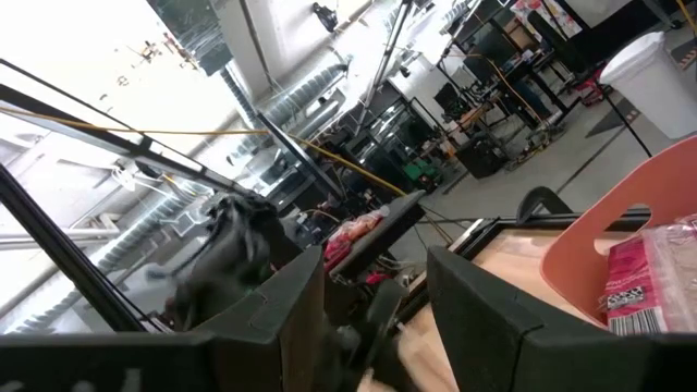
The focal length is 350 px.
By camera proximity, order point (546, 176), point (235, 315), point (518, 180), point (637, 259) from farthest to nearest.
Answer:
point (518, 180) → point (546, 176) → point (637, 259) → point (235, 315)

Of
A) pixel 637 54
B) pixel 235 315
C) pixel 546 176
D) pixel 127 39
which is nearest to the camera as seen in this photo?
pixel 235 315

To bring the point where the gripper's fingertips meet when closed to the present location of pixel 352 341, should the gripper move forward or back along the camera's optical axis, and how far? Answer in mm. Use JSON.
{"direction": "forward", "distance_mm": 192}

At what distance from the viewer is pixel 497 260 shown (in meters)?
0.674

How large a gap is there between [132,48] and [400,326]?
3.049 meters

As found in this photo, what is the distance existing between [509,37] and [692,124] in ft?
6.962

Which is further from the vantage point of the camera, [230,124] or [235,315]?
[230,124]

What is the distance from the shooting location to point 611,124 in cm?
311.6

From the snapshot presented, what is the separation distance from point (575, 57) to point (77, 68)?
4381mm

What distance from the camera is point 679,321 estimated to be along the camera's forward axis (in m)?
0.205

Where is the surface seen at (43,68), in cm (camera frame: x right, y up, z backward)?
(-204.4, 87.5, -236.0)

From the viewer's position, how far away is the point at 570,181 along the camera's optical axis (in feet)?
9.096

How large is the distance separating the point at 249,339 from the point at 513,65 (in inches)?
178.21

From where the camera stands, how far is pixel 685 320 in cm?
20.4

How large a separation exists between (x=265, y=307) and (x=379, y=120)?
5151 mm

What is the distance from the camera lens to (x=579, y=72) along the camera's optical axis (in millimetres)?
3521

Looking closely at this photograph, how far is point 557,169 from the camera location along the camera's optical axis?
3.141 meters

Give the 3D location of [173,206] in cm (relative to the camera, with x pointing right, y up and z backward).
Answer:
(-212.3, -10.4, -433.1)

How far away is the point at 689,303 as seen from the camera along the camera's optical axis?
210 millimetres

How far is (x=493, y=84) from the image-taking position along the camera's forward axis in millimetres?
4020

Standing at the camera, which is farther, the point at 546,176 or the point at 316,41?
the point at 316,41

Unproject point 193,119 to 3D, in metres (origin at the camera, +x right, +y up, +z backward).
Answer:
(-1.660, 0.853, -3.821)

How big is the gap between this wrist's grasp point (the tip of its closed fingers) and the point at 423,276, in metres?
0.787

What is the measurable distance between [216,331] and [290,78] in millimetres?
4944

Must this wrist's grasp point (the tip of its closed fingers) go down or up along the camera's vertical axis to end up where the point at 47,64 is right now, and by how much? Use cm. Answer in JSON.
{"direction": "up", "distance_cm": 92.0}

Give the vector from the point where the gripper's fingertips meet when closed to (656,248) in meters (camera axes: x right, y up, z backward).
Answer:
(0.216, -0.019, -0.147)

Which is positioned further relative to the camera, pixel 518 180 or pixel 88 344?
pixel 518 180
